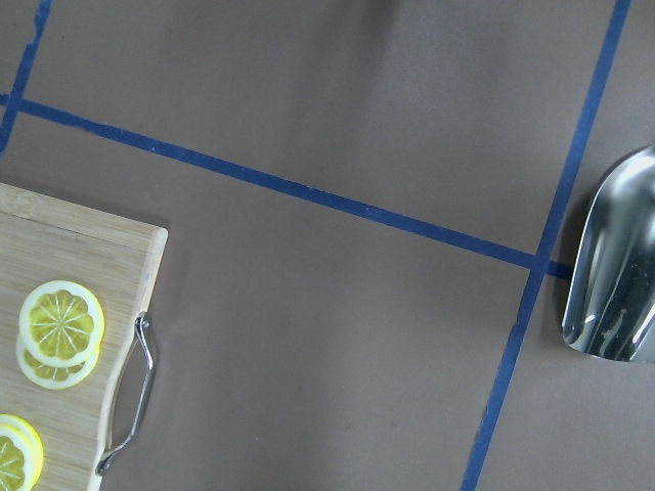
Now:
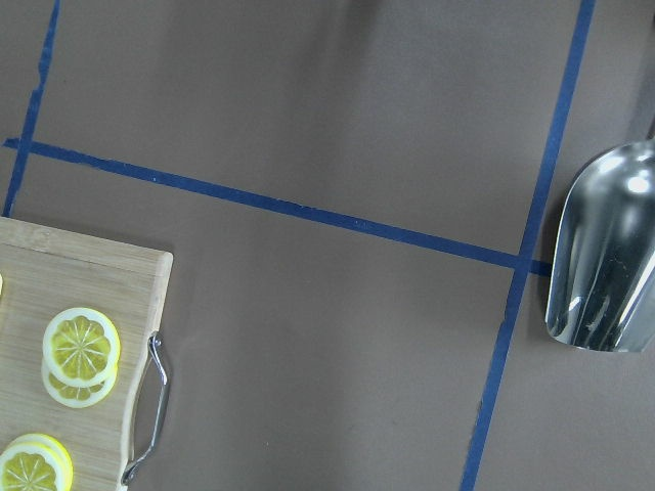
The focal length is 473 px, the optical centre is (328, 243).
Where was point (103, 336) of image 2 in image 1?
[87, 313]
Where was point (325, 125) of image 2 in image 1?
[341, 103]
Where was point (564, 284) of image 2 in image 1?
[583, 290]
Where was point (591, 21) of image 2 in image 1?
[626, 16]
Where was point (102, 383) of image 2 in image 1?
[82, 363]
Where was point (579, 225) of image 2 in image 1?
[604, 228]
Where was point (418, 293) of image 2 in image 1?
[427, 288]
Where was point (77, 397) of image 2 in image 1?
[53, 377]
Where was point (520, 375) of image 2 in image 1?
[529, 382]
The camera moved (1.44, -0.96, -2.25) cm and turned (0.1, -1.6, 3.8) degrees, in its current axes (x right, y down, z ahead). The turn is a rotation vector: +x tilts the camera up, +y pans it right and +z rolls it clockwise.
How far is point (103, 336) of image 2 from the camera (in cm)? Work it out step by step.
Match in image 1: (87, 313)
Lens distortion: small
Without the rotation = (87, 313) rotated by (-0.1, 1.6, -3.8) degrees = (108, 328)
Parallax in y = 328 - 336 = -8 px, too small to triangulate
Depth by eye ≈ 35.1 cm
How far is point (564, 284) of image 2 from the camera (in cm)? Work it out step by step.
Match in image 1: (583, 290)
Lens distortion: small
Without the rotation = (583, 290) rotated by (-0.1, 1.6, -3.8) degrees = (603, 274)
Parallax in x = 603 - 564 = 39 px
Pixels from centre = 603 - 328 = 275 px
Depth = (focal length * move right - pixels from centre * move ahead) / parallax = (473 * 1.44 - 275 * (-2.25)) / 39 = (681.12 - (-618.75)) / 39 = 1299.87 / 39 = 33.3 cm
